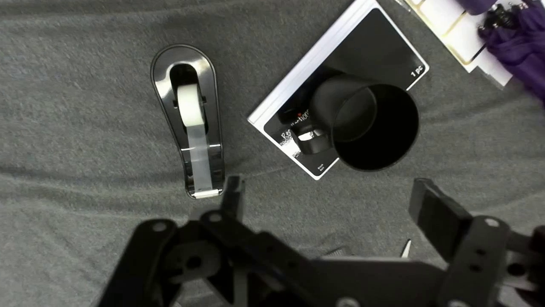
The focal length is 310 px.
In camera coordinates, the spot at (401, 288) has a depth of eight centimetres.
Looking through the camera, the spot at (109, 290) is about eight centimetres away.
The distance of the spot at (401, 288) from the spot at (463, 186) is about forty-five centimetres.
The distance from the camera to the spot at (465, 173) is forty-five centimetres.
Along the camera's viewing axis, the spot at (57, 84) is thirty-five centimetres out.
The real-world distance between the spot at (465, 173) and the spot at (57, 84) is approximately fifty-four centimetres.
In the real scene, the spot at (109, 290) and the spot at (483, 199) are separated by fifty-three centimetres, point to point.
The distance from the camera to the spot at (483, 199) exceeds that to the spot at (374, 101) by twelve centimetres.
